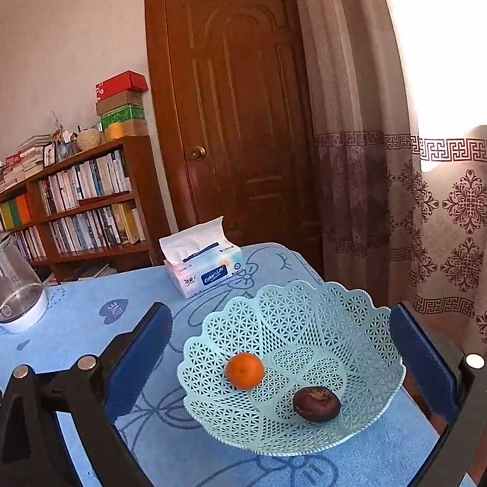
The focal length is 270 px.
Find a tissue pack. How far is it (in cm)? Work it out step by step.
Position in the image: (201, 257)
Opposite edges: (187, 228), (215, 283)
Size in pixels = √((215 - 187)² + (283 - 228)²) = 62 px
Real size ≈ 10.6 cm
Depth = focal length × real size / size in pixels = 270 × 10.6 / 62 = 46.2 cm
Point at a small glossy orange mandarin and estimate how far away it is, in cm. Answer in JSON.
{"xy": [245, 369], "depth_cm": 24.5}
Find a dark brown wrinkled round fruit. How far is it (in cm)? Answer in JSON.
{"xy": [314, 403], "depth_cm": 19.9}
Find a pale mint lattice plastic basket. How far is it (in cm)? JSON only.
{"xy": [326, 335], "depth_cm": 30.2}
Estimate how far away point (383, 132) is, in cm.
80.6
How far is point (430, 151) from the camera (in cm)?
50.8
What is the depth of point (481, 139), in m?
0.440
